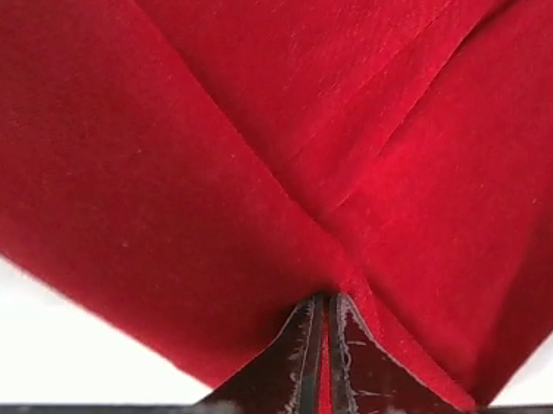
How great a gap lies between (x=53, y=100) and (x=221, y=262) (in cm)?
5.0

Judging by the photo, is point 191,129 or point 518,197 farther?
point 518,197

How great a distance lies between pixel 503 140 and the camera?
0.171 m

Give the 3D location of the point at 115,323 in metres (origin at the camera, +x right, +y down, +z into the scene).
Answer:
(-0.038, 0.028, 0.137)

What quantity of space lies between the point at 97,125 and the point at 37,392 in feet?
0.241

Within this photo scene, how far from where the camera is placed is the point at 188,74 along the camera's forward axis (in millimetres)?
123

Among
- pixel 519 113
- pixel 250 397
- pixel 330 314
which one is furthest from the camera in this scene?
pixel 519 113

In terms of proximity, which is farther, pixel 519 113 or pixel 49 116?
pixel 519 113

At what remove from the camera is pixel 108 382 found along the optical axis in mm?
153

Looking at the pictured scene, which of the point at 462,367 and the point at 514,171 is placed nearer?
the point at 514,171

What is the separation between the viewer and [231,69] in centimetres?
12.9

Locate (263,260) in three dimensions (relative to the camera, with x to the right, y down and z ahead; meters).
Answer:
(-0.003, 0.013, 0.141)

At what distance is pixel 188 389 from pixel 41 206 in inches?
2.72

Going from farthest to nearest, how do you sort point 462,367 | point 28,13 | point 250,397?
point 462,367 → point 28,13 → point 250,397

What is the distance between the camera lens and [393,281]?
0.169 metres

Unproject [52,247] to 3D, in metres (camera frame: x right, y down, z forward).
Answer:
(-0.047, 0.009, 0.126)

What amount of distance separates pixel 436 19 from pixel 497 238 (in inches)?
3.06

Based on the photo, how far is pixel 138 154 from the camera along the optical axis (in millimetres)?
123

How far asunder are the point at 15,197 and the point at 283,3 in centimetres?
6.9

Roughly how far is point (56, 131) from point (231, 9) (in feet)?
0.145

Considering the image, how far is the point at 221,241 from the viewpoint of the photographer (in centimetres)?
13.6

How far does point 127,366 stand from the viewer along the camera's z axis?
15.3 centimetres

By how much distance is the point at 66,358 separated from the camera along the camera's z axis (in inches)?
5.80
